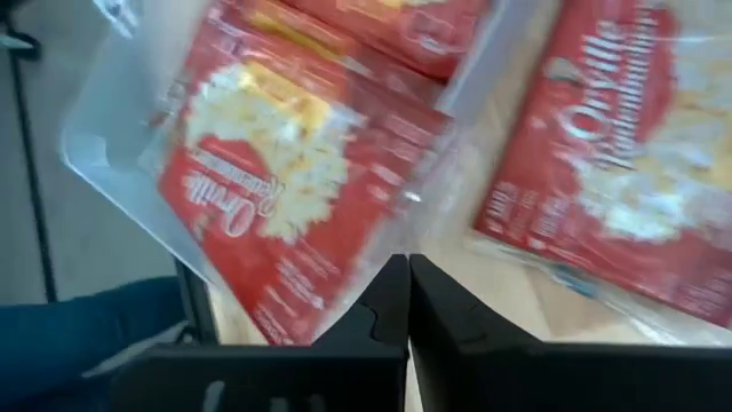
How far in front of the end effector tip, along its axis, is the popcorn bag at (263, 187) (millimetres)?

78 mm along the approach axis.

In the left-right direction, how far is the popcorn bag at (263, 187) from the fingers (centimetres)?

6.1 cm left.

